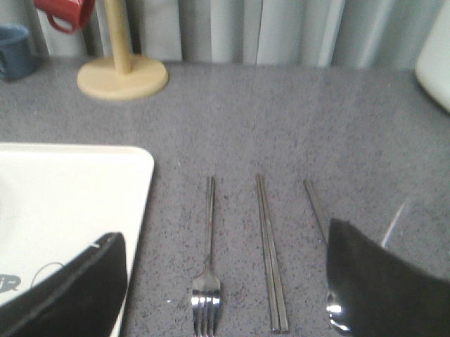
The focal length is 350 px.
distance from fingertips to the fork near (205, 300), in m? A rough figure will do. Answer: 0.20 meters
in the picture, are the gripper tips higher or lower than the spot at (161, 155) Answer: lower
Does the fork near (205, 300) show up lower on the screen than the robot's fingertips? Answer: yes
